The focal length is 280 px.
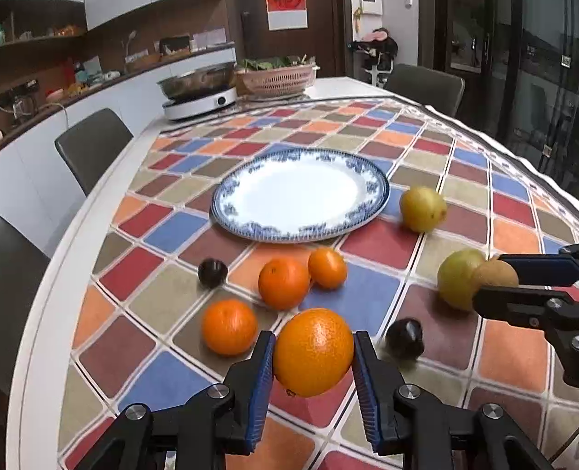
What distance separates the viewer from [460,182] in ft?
1.156

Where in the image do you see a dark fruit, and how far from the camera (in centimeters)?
(212,272), 23.7 centimeters

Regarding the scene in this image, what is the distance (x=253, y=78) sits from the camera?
757mm

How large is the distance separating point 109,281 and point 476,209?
1.474 feet

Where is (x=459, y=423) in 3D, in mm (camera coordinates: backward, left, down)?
(-57, -49, 54)

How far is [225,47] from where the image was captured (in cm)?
163.9

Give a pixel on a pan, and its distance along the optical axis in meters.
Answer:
[197,78], 0.713 meters

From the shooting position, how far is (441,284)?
193 mm

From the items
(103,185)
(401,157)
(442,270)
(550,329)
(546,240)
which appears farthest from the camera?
(103,185)

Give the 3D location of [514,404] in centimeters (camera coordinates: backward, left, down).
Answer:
(-12.3, -15.7, 11.5)

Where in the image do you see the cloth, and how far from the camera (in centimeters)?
(362, 304), 21.5 centimeters

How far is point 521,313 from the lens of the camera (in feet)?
0.299

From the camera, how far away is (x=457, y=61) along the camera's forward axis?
172.8cm

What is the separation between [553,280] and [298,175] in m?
0.331

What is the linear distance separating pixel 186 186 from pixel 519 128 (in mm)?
1600

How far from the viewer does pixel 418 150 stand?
0.442m

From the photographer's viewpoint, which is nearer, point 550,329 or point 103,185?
point 550,329

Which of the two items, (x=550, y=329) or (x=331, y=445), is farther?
(x=331, y=445)

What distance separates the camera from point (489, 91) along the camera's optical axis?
3.977ft

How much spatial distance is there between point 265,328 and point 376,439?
15.5 cm
